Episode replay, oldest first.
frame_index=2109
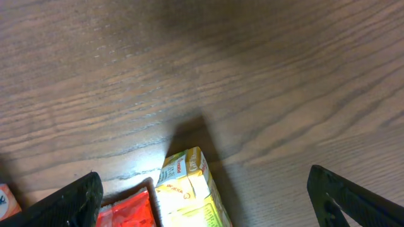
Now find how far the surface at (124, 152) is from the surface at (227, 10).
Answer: 16.6 cm.
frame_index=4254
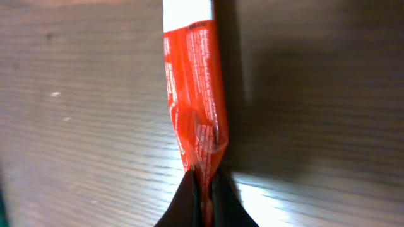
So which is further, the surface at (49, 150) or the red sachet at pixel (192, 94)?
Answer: The surface at (49, 150).
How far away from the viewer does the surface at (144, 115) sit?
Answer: 11.4 cm.
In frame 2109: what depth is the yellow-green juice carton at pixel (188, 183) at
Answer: 14.9 cm.
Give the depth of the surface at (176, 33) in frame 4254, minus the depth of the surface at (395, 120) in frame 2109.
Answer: -11.9 cm.
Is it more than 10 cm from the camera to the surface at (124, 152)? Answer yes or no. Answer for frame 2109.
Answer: Yes.
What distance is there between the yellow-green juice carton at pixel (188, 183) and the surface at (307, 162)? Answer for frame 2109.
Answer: 13.3 cm.
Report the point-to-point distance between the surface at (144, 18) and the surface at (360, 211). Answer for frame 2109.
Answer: 19.4 cm.
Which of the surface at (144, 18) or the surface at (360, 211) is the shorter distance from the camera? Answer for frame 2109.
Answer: The surface at (360, 211).
